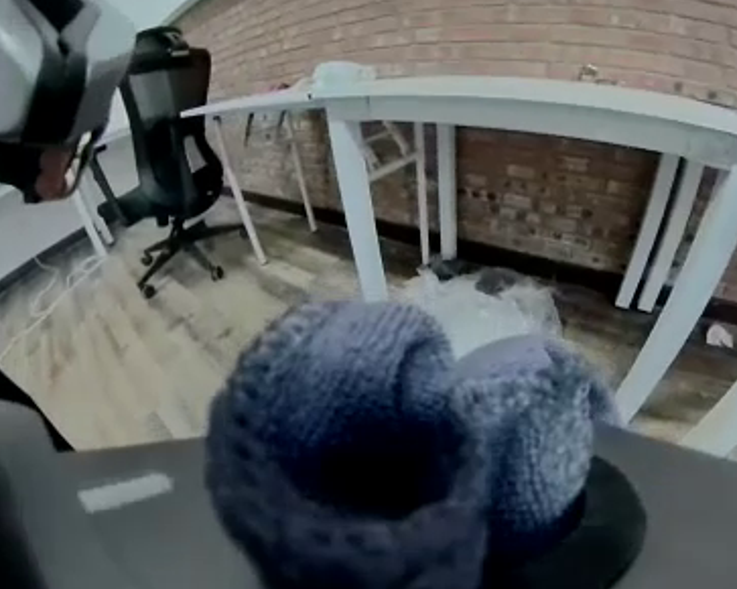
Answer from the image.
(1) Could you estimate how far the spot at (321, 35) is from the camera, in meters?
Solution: About 1.094 m.
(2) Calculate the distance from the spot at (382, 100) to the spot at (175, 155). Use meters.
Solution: About 1.147 m.
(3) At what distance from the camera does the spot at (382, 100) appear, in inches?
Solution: About 19.7 in.
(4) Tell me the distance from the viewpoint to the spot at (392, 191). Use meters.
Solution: About 1.368 m.
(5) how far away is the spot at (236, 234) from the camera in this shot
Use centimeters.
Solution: About 188.9 cm.
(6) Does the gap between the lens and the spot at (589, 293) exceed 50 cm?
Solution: Yes.
